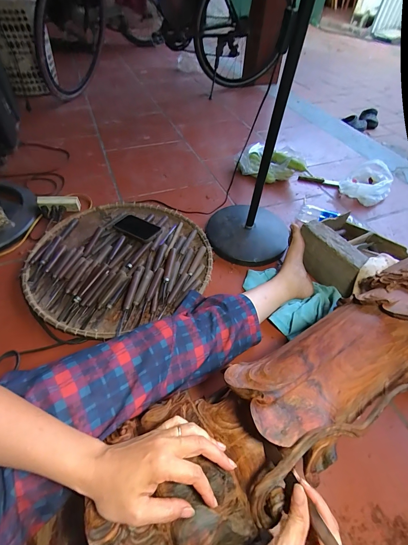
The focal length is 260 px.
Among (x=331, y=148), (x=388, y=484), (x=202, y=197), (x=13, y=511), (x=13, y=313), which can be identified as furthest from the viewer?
(x=331, y=148)

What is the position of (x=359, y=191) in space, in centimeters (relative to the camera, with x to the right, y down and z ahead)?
(62.9, -32.7, 106.7)

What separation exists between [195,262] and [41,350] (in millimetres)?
455

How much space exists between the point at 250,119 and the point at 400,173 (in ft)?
3.88

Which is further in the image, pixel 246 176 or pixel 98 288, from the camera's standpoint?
pixel 246 176

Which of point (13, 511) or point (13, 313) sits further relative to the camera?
point (13, 313)

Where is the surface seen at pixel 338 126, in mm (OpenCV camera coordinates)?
(772, -836, 1511)

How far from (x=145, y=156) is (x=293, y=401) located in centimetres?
132.5

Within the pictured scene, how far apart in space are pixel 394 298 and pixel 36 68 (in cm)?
225.4

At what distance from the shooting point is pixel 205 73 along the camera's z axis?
212.7 cm

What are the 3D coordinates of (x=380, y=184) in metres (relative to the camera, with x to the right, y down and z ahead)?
(0.703, -0.347, 1.046)

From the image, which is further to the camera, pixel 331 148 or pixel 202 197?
pixel 331 148

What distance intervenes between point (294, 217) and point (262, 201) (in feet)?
0.46

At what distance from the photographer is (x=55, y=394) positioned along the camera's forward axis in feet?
1.24

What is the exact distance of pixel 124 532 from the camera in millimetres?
269

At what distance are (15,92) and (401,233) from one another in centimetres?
227.2

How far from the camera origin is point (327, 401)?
0.38 m

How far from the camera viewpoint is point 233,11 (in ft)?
5.21

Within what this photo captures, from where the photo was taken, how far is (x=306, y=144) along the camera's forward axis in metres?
1.38

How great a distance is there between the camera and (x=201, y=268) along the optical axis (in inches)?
30.98

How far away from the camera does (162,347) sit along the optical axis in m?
0.47

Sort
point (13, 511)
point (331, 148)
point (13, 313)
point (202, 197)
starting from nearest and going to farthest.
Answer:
1. point (13, 511)
2. point (13, 313)
3. point (202, 197)
4. point (331, 148)

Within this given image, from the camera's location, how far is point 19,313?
679 millimetres
